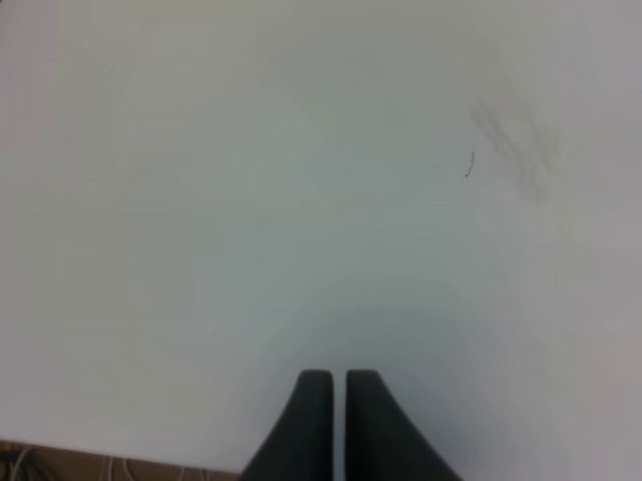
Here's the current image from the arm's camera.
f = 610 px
Estimate depth: the spot at (141, 112). In meters, please.
0.354
does the spot at (322, 259) exceed 0.6 metres in distance from the camera
Reply YES or NO.
NO
Estimate the camera's range to the spot at (447, 362). In meters, please.
0.300
The spot at (237, 89) vs the spot at (126, 423): is the first one nearer the camera? Reply YES or NO.
NO
is the camera less than 0.51 metres away from the spot at (567, 354)
Reply YES or NO.
YES
How far does the camera sit from the spot at (397, 324) in meters?
0.308
